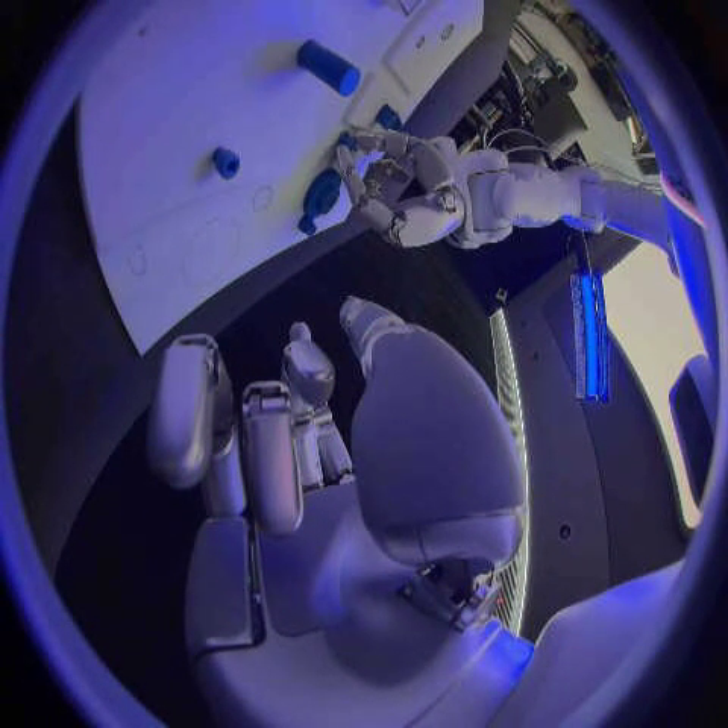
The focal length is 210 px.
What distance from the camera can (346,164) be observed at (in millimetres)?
181

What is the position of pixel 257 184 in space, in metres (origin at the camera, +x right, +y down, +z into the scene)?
(-0.088, -0.125, 0.138)

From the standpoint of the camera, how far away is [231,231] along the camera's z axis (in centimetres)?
15.3

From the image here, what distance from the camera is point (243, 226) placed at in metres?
0.162

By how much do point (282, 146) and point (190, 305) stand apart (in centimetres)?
15.2

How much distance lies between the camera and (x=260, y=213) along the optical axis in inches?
6.66

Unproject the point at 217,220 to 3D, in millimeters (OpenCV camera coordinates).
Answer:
(-117, -95, 129)

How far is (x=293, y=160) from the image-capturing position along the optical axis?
0.149 metres

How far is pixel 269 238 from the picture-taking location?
0.215m

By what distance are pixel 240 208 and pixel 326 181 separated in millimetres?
114

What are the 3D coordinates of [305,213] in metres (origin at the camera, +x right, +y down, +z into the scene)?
(-0.068, -0.156, 0.231)

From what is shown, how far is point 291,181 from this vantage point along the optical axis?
17.2cm

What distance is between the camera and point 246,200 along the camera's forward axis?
5.58 inches

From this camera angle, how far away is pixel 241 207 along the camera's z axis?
14.2cm
